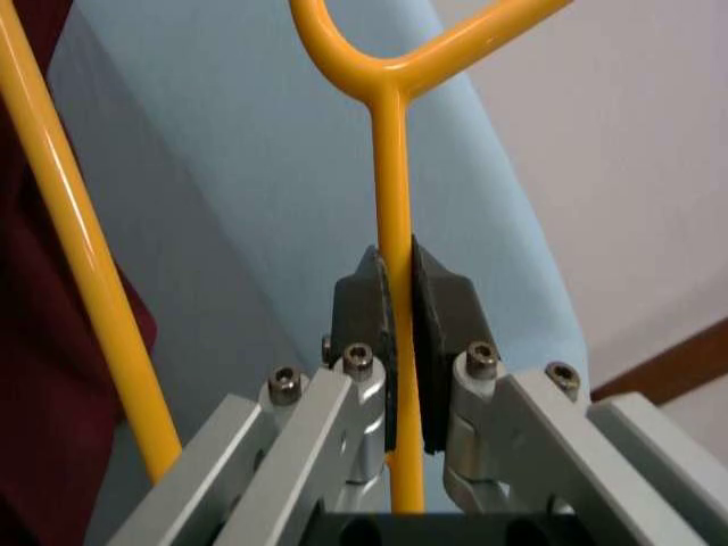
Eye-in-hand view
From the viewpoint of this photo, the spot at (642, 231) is 54.9cm away.
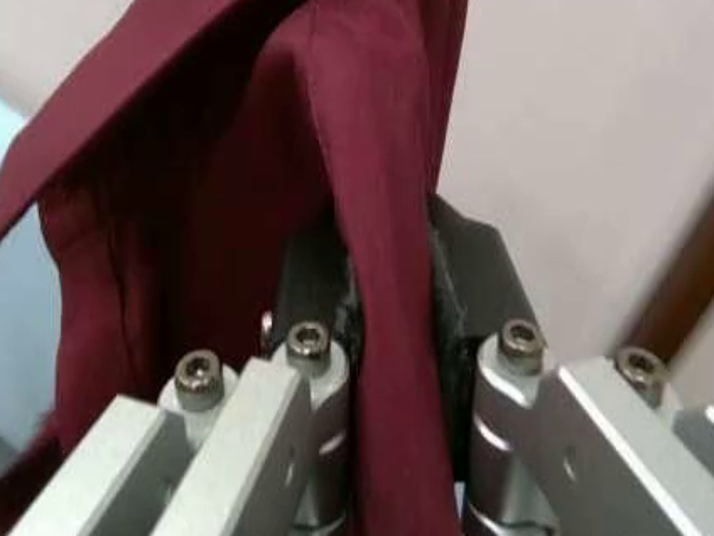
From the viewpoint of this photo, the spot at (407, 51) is 11.3cm away.
